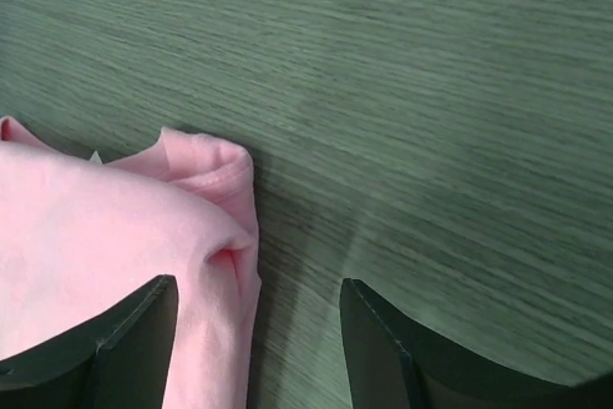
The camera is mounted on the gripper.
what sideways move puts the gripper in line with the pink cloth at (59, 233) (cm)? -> Left: 9.6 cm.
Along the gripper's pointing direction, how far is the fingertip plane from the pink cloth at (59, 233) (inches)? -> 2.6 in.
